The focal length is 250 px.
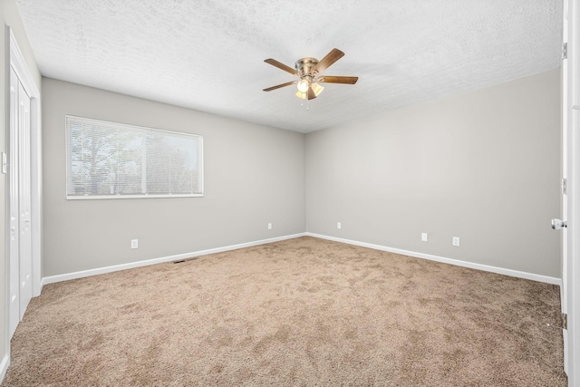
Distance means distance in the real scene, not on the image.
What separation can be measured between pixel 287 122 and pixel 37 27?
11.6 feet

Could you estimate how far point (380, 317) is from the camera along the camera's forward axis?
214cm

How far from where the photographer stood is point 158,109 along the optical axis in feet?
12.5

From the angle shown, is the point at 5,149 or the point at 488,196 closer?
the point at 5,149

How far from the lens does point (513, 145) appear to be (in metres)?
3.11

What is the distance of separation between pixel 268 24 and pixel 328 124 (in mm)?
3181

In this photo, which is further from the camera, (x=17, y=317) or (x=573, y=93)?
(x=17, y=317)

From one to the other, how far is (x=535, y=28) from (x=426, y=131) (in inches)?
72.6

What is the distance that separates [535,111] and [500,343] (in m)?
2.73

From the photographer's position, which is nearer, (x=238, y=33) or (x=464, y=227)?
(x=238, y=33)

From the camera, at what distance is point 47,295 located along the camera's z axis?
261cm

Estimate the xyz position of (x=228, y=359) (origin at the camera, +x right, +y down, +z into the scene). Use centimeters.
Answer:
(-40, 107, 163)

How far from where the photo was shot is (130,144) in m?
3.53

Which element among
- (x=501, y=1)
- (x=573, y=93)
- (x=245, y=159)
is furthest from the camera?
(x=245, y=159)

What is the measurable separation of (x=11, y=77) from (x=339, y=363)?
10.2 feet

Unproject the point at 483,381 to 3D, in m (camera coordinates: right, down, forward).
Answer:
(1.10, 1.06, 1.43)

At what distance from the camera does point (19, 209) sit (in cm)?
212

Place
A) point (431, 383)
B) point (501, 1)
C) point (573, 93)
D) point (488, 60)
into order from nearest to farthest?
point (573, 93)
point (431, 383)
point (501, 1)
point (488, 60)

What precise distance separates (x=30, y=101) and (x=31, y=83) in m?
0.39

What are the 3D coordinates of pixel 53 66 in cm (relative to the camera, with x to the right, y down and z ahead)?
(-253, -136, 270)

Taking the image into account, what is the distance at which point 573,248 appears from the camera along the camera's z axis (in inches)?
36.9

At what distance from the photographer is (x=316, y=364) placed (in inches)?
62.1

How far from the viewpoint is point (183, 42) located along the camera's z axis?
7.43 feet
